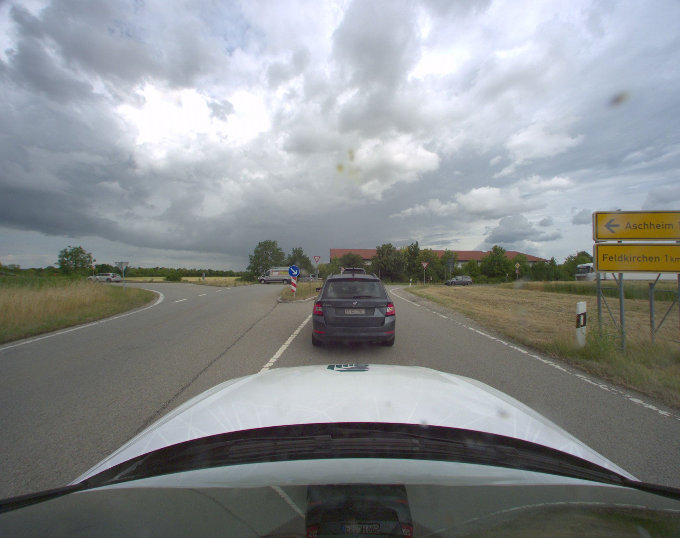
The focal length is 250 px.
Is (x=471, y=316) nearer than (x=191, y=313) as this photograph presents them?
Yes

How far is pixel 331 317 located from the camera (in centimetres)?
449

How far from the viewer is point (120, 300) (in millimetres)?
14507

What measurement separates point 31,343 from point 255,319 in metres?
4.73

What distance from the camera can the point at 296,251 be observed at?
6695 cm

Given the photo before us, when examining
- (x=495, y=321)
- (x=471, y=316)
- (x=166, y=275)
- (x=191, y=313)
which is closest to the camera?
(x=495, y=321)

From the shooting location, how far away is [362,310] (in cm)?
464

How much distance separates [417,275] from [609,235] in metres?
51.3

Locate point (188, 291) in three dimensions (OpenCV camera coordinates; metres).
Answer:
(-11.99, 1.85, 19.55)

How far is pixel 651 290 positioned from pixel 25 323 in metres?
31.2

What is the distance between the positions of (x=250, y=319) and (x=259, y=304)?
3717 mm

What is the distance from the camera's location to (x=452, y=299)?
593 inches

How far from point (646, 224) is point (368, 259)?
6378 cm

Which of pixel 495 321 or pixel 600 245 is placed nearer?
pixel 600 245

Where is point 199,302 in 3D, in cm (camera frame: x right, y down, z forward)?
(-734, 175, 1283)

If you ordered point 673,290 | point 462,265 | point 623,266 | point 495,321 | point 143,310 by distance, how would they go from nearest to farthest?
point 623,266 < point 495,321 < point 143,310 < point 673,290 < point 462,265

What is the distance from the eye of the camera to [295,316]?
8.64m

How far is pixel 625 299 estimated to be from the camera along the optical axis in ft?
50.1

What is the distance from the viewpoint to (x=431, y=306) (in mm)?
12166

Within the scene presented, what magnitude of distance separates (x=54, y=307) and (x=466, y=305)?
17.3m

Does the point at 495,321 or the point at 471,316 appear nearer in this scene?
the point at 495,321

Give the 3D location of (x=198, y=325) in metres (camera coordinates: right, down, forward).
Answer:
(-4.11, 1.61, 7.16)

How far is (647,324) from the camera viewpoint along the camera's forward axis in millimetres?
8530
